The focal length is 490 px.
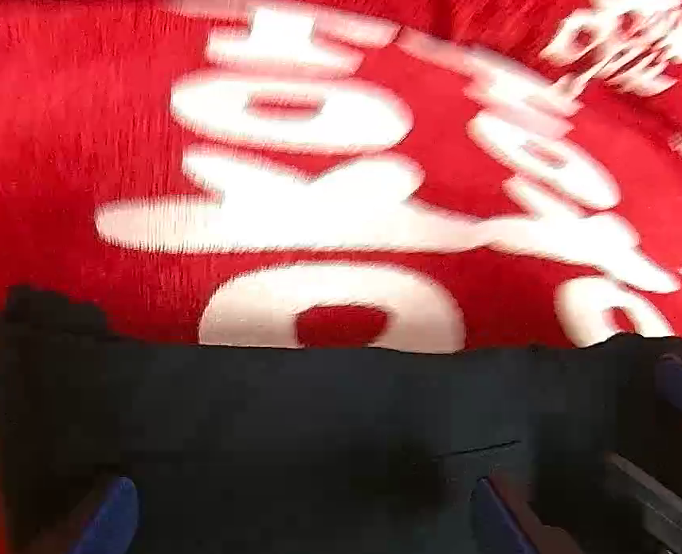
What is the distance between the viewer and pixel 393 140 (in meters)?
0.282

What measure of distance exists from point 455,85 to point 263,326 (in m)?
0.256

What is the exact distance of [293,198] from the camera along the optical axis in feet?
0.764

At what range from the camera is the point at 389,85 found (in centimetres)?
31.4

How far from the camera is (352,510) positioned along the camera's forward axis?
13.3 centimetres

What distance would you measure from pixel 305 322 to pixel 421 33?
0.900 ft

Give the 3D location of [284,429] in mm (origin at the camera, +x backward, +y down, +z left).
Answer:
(-135, 43, 16)

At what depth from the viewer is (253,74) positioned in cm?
27.3

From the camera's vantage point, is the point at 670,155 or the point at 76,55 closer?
the point at 76,55

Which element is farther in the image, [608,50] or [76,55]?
[608,50]

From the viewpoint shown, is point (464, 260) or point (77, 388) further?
point (464, 260)

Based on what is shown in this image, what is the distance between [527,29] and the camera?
0.345 metres

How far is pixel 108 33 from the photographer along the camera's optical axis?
247 millimetres

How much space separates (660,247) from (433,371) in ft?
1.071

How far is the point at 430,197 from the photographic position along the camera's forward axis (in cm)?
26.8

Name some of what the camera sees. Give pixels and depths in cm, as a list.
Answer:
- black soft-fabric pants (339, 438): 13.9 cm

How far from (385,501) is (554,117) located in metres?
0.373

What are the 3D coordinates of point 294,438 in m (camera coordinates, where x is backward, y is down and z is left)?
(-0.135, 0.046, 0.013)
